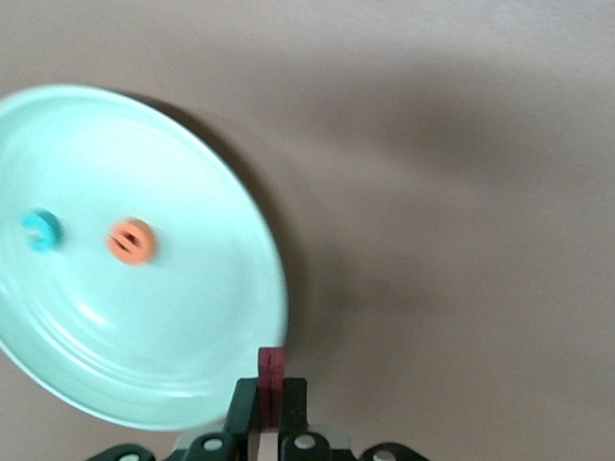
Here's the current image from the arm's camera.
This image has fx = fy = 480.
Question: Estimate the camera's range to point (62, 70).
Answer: The depth is 236 millimeters.

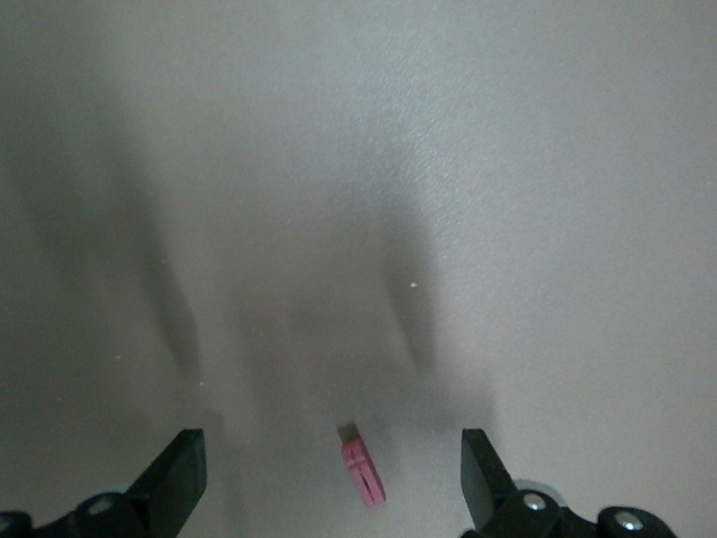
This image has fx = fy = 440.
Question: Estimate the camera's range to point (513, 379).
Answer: The depth is 172 millimeters.

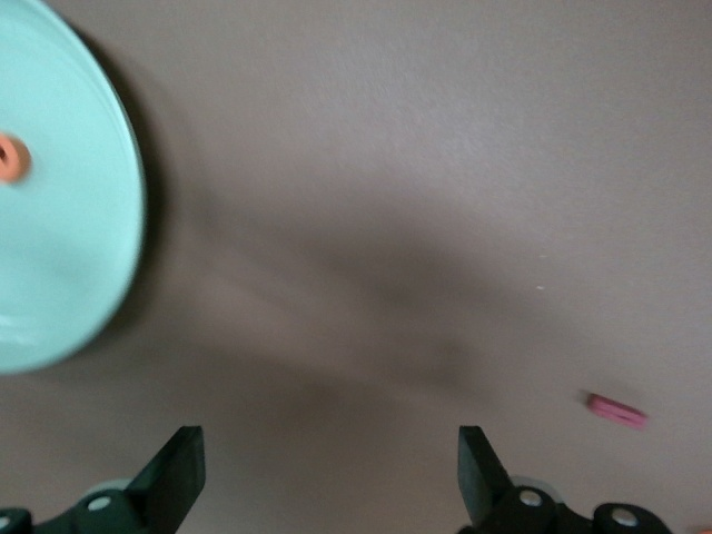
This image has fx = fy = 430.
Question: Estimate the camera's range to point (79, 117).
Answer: The depth is 212 millimeters.

